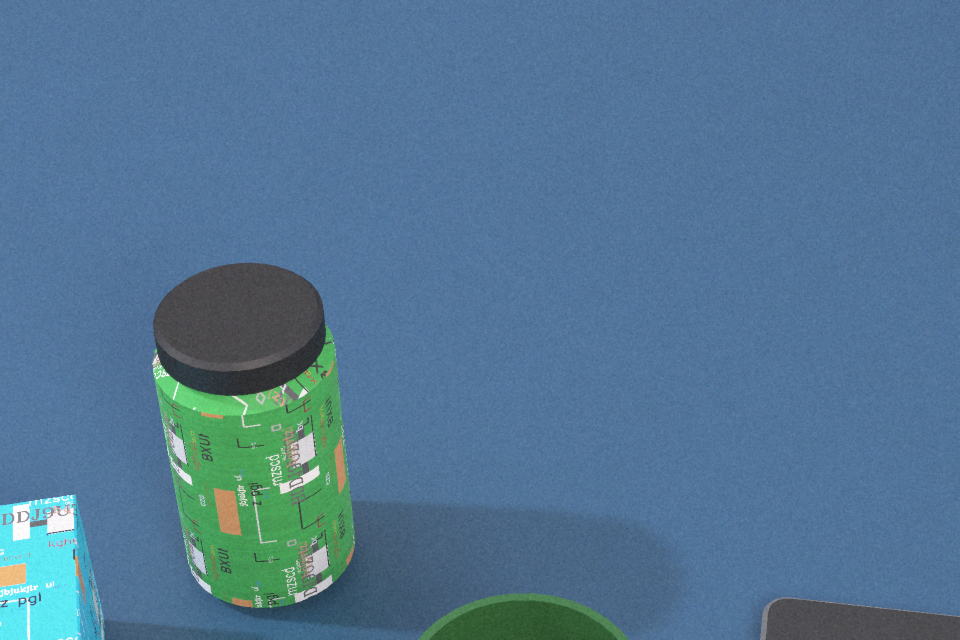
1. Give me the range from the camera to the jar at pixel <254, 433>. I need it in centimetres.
67.8 cm
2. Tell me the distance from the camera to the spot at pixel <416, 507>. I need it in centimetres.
78.2 cm
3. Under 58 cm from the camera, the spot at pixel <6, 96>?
No
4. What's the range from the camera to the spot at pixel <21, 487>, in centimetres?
79.8 cm
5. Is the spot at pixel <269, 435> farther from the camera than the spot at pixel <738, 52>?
No
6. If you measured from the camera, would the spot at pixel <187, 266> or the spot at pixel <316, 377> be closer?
The spot at pixel <316, 377>
